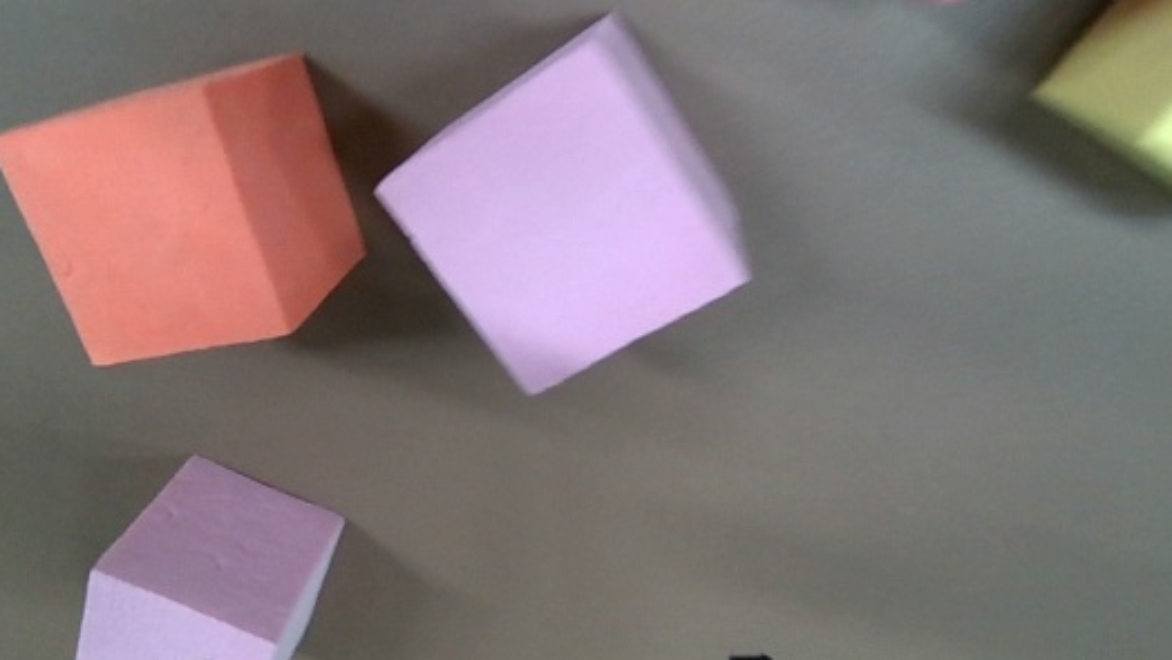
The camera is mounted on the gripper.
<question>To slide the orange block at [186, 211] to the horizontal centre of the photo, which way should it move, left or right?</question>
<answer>Right</answer>
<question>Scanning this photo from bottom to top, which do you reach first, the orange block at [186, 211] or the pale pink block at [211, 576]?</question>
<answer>The pale pink block</answer>
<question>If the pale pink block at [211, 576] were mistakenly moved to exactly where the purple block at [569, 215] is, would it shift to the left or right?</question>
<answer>Right</answer>
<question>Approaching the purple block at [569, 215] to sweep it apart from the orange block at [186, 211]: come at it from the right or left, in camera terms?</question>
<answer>Left</answer>
